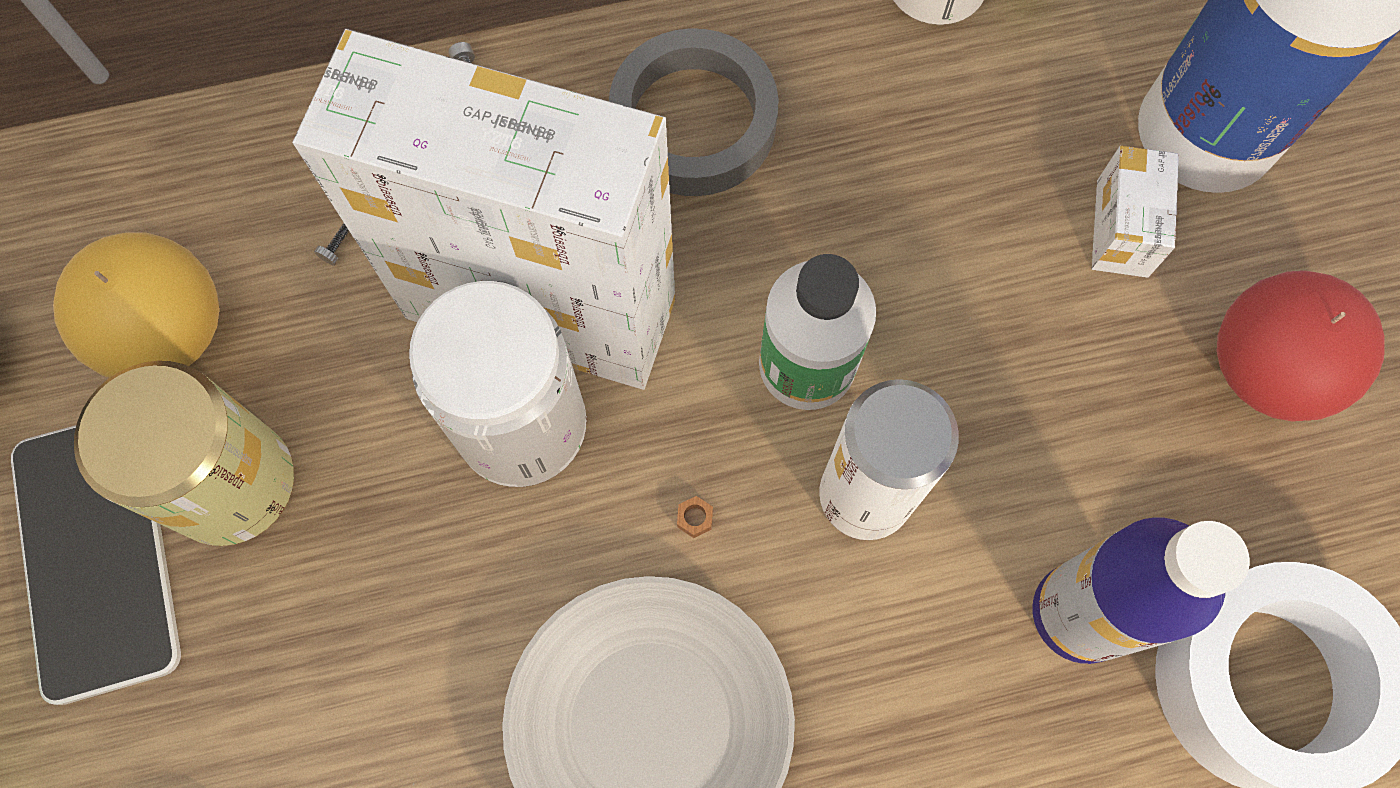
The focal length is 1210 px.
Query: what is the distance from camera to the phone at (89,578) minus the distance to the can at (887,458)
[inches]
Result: 4.3
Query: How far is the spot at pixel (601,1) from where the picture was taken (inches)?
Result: 73.7
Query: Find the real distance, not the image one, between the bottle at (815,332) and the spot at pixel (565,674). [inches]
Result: 8.9
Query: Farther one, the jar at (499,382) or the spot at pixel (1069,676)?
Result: spot at pixel (1069,676)
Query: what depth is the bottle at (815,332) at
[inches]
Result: 24.0
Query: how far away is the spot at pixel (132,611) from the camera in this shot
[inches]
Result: 25.9
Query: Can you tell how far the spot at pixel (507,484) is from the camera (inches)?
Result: 26.7
